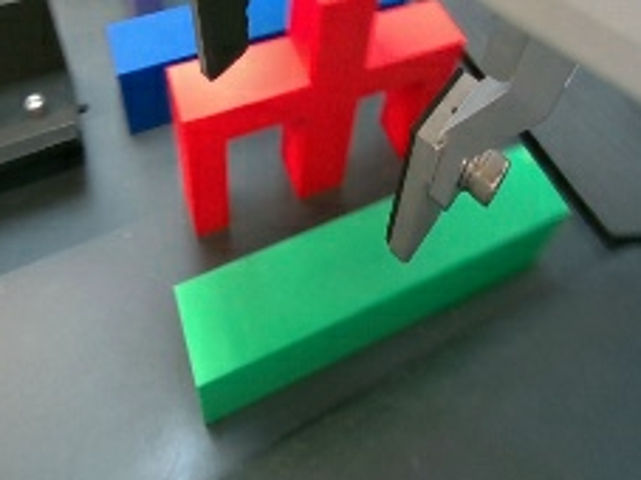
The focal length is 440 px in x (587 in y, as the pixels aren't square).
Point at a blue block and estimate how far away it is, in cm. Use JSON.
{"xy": [142, 49], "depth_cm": 26.3}
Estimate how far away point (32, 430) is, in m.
0.199
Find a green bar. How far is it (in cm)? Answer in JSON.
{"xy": [261, 323], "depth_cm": 18.9}
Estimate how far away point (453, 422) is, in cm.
17.5
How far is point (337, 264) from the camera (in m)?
0.205
